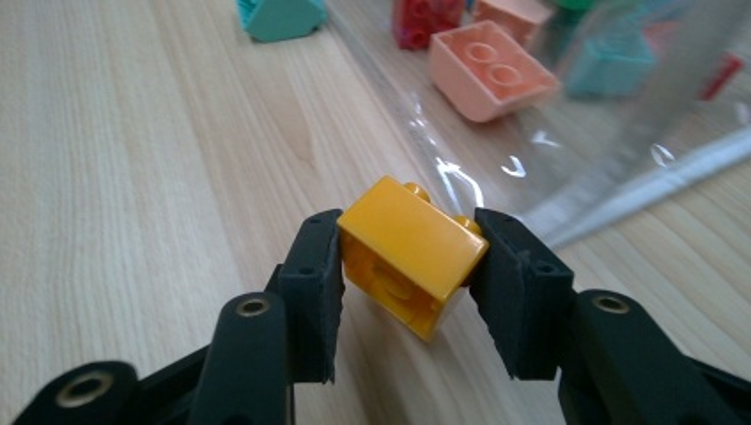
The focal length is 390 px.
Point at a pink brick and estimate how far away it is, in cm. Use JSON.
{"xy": [489, 78], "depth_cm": 15.5}
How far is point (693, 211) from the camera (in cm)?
15.1
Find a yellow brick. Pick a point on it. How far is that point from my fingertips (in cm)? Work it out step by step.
Where the fingertips would meet: pixel (405, 235), depth ≈ 11.2 cm
Yellow brick: pixel (408, 261), depth ≈ 8.1 cm
Ahead = object depth − fingertip depth = 8.1 − 11.2 = -3.1 cm
Right of the fingertips ≈ -0.2 cm
Down from the fingertips ≈ 0.4 cm
Total distance = √(ahead² + right² + down²) = √((-3.1)² + (-0.2)² + 0.4²) = 3.1 cm
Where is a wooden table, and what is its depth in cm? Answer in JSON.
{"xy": [133, 177], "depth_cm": 15.1}
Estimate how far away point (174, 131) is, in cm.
16.4
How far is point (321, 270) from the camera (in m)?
0.072
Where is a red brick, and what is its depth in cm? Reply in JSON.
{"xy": [427, 20], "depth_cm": 18.4}
